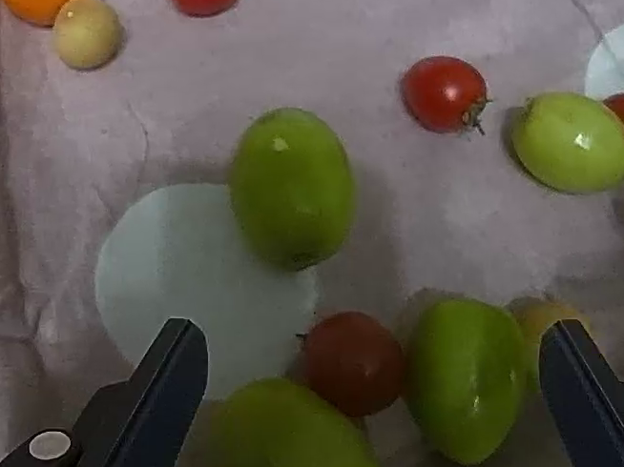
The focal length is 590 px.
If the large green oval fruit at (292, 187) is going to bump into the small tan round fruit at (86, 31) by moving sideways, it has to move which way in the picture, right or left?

left

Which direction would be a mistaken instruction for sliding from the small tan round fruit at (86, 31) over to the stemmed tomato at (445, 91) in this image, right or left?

left

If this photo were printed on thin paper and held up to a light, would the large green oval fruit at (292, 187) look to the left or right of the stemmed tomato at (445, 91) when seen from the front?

left

